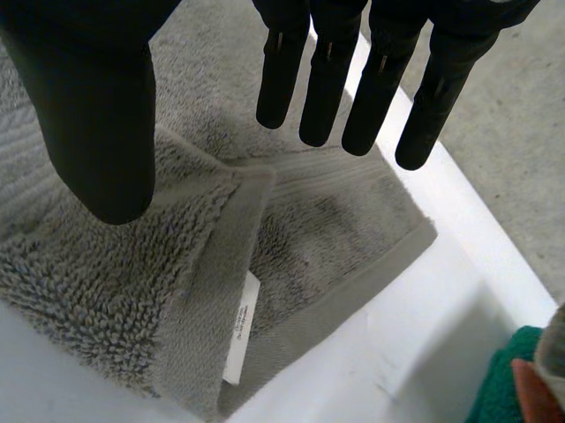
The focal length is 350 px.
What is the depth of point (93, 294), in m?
0.10
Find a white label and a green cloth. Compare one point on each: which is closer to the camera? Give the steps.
White label: at (240, 339), depth ≈ 14.1 cm
Green cloth: at (503, 388), depth ≈ 21.7 cm
Compare the depths: 14.1 < 21.7
Answer: white label
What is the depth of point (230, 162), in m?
0.18
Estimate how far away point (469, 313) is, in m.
0.28
